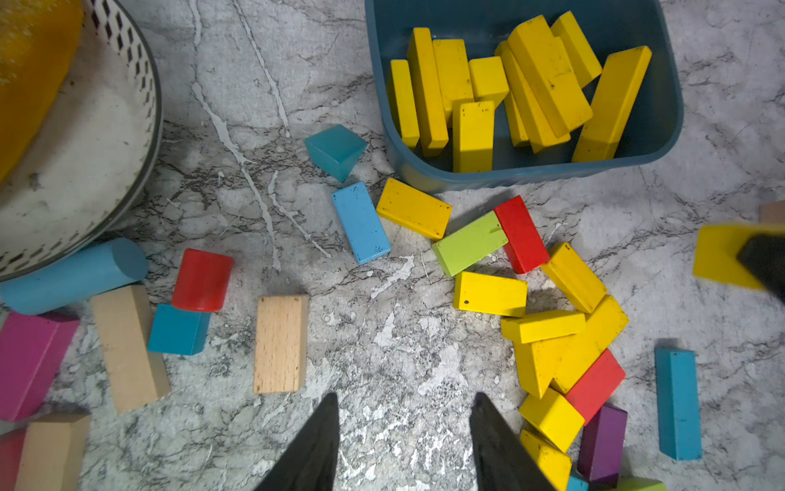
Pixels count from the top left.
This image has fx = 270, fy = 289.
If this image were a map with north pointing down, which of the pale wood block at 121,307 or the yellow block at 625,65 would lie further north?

the pale wood block

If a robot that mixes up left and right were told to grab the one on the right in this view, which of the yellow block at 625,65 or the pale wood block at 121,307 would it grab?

the pale wood block

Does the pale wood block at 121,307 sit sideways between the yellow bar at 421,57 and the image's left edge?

yes

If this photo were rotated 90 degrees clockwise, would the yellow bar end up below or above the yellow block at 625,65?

above

